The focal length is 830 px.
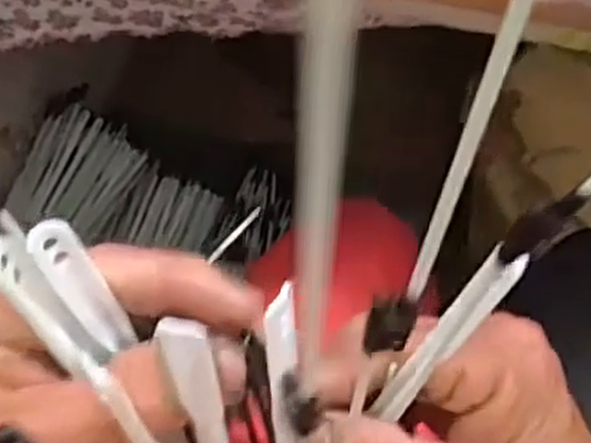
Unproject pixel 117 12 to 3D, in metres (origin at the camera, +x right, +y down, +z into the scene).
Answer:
(-0.127, -0.151, 0.600)

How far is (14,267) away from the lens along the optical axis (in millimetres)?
225

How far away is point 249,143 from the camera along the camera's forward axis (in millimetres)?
1187

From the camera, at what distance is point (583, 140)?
84.2 cm

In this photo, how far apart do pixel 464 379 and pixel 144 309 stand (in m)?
0.10

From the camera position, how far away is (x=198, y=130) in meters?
1.18

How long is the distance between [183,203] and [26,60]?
9.68 inches

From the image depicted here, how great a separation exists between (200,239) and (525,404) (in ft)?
2.66

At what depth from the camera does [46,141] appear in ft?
3.33

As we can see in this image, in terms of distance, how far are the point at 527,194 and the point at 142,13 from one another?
0.49m

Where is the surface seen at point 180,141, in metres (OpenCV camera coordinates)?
(-0.160, -0.115, 1.183)

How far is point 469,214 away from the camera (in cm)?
103.7

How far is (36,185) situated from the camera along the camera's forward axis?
978 millimetres

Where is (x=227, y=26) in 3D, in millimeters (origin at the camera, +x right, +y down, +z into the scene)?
(-50, -145, 614)

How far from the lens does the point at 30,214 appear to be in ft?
3.15

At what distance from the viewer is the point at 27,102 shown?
0.97 metres
